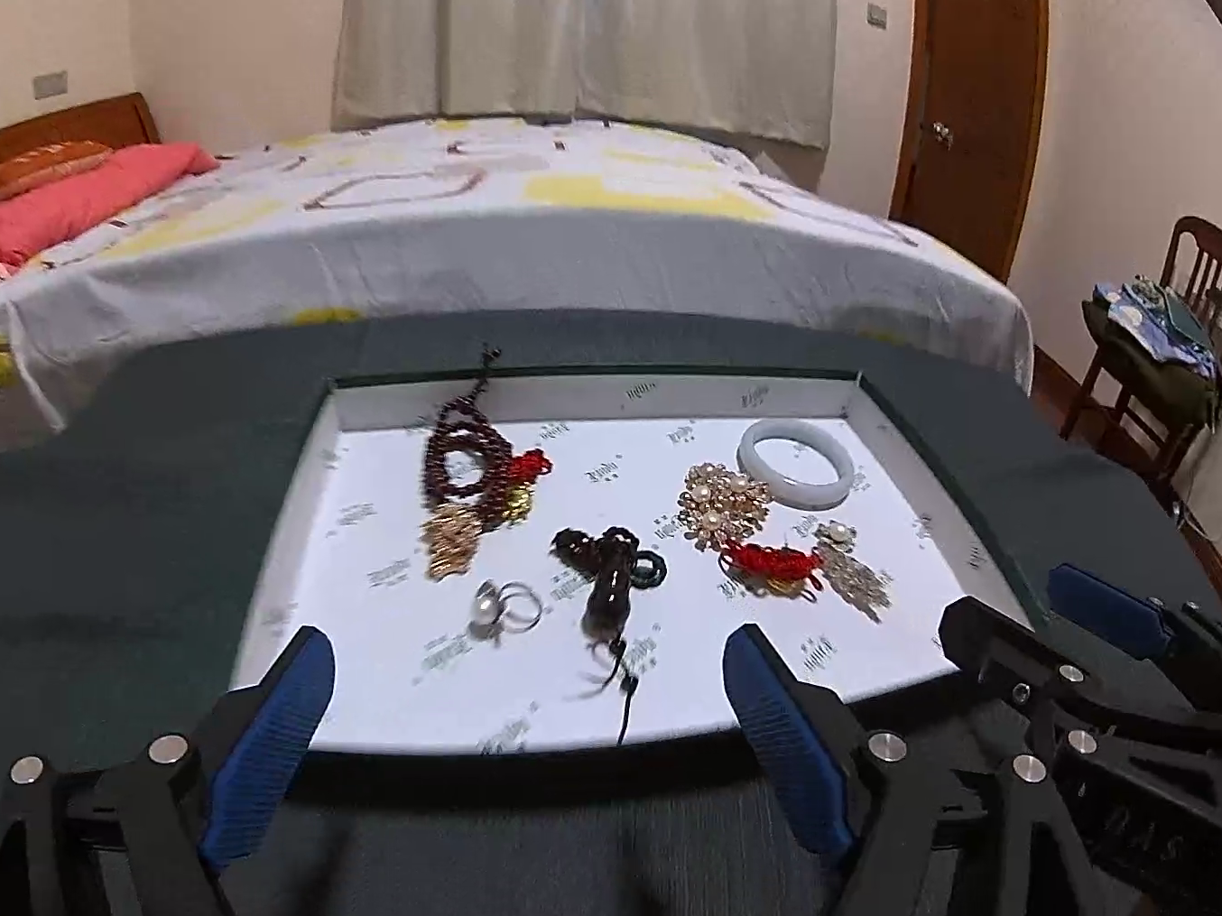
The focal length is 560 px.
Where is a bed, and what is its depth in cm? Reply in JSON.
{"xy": [440, 212], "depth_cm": 47.0}
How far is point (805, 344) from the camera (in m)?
0.443
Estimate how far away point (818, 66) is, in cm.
127.7
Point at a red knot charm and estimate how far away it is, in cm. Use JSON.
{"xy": [770, 564], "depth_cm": 21.8}
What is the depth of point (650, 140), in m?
1.130
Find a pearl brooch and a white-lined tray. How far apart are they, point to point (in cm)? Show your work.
Pearl brooch: at (720, 501), depth ≈ 25.5 cm
White-lined tray: at (350, 483), depth ≈ 27.5 cm
Difference in the image plane ≈ 18.3 cm
Depth difference = 27.5 - 25.5 = 2.0 cm
Distance = sqrt(difference in the image plane^2 + depth difference^2) = sqrt(18.3^2 + 2.0^2) = 18.4 cm
